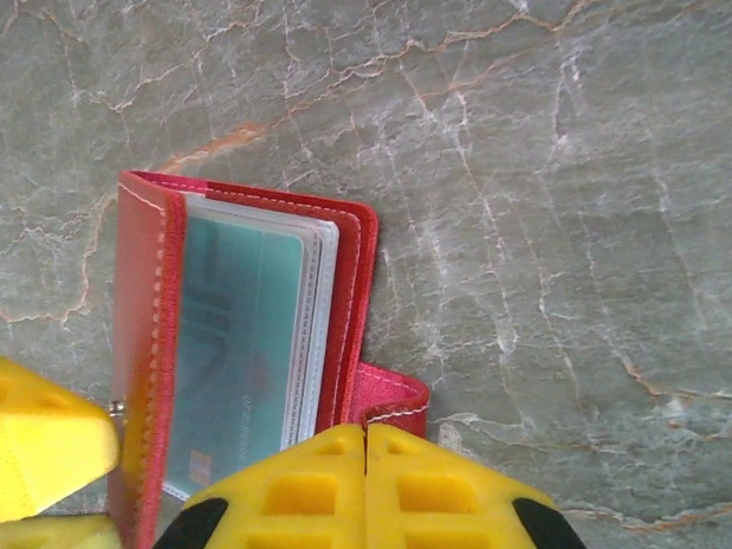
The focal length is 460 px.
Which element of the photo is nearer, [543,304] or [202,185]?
[543,304]

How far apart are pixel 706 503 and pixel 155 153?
0.575 feet

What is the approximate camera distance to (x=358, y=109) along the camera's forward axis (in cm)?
11.9

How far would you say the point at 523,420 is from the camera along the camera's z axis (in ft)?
0.350

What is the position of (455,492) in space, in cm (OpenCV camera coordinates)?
(1.4, 3.4, 7.1)

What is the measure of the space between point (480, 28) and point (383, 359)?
0.083 m

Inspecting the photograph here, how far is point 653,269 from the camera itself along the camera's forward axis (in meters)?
0.092

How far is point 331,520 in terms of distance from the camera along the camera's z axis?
0.194 ft

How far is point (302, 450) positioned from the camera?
0.259ft

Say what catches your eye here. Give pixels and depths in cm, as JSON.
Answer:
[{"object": "teal credit card", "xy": [235, 350], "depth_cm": 12.2}]

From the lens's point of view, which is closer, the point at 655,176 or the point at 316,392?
the point at 655,176

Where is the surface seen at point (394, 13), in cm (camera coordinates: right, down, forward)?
(0.7, -6.4, 11.3)

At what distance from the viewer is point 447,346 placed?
11.4cm

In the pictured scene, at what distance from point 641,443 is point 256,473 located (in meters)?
0.079

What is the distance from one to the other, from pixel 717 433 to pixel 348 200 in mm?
96

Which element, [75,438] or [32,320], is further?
[32,320]

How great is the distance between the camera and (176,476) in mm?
143

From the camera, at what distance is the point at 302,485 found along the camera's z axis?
2.80 inches
